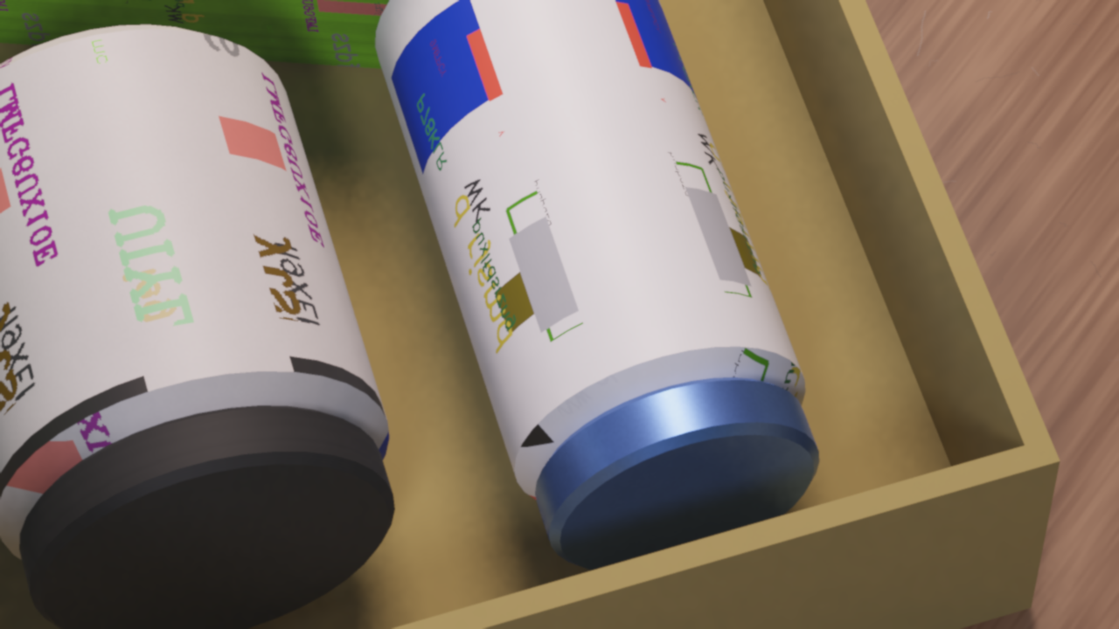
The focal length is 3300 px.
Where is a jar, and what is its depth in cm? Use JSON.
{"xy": [600, 270], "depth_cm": 73.2}
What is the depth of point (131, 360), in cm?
70.3
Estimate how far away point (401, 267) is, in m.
0.815
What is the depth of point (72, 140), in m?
0.731
